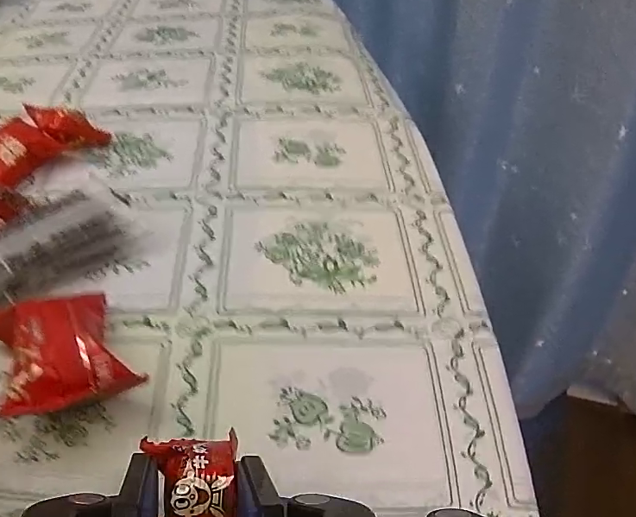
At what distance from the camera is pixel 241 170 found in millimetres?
337

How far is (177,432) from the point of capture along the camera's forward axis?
21.0 centimetres

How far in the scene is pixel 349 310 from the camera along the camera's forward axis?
0.261 m

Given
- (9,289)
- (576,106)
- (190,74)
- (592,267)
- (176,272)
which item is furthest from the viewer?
(592,267)

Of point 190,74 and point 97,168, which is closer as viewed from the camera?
point 97,168

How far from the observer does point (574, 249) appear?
87.7 centimetres

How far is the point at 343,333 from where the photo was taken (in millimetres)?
251

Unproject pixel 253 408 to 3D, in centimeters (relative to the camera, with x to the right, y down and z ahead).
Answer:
(-2.2, 5.2, 22.0)

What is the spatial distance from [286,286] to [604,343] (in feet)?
3.349

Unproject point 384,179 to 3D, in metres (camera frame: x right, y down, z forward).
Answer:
(0.036, -0.042, 0.339)

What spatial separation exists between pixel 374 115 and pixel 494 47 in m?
0.466

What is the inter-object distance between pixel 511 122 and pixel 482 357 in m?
0.662

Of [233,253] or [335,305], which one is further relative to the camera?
[233,253]

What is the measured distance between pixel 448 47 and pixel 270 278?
0.640m

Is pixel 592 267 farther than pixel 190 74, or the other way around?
pixel 592 267

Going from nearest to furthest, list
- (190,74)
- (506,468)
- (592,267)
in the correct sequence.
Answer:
1. (506,468)
2. (190,74)
3. (592,267)

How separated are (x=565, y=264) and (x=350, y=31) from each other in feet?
1.800

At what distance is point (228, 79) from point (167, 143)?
0.084 m

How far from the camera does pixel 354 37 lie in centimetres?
50.3

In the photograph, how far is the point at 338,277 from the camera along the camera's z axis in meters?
0.276

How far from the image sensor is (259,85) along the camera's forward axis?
0.408m

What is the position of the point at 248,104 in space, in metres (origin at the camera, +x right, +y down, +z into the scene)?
(-0.040, -0.095, 0.389)

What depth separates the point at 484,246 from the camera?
961 millimetres
